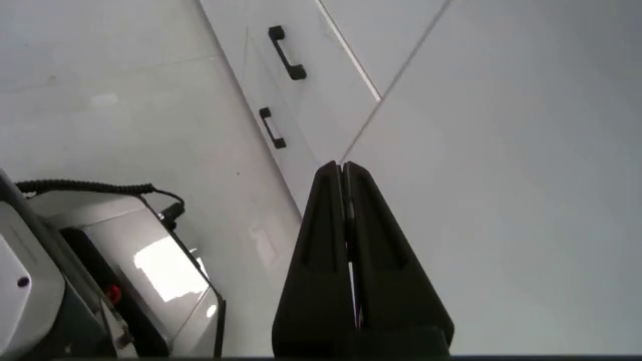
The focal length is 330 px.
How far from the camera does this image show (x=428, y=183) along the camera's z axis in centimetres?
35.4

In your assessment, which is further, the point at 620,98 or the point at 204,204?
the point at 204,204

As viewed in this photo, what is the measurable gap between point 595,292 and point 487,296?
4.50 inches

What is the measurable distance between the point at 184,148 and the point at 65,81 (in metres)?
0.366

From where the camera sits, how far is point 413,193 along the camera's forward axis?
15.12 inches

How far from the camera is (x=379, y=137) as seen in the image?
0.405 metres

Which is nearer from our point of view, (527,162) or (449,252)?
(527,162)

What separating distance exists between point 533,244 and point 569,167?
0.254 ft

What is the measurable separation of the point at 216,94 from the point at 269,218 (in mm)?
361

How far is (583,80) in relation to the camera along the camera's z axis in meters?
0.194

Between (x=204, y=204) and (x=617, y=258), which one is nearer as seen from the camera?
(x=617, y=258)

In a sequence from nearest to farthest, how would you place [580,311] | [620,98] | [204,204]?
[620,98], [580,311], [204,204]

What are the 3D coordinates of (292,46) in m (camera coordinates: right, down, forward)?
(-0.042, -0.218, 0.533)

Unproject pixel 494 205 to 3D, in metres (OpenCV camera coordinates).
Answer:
(0.155, 0.022, 0.287)

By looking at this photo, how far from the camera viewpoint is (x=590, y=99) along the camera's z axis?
7.64 inches

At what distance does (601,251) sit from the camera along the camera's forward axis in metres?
0.221

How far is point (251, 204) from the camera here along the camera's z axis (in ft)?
2.781

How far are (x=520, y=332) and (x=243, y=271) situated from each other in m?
0.627

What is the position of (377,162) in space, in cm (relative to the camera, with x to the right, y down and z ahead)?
(7.7, -2.2, 42.8)

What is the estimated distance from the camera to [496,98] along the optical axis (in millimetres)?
249

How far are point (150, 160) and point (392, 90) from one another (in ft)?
2.309

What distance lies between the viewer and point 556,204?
0.237 metres

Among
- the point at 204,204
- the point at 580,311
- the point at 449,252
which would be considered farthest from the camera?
the point at 204,204
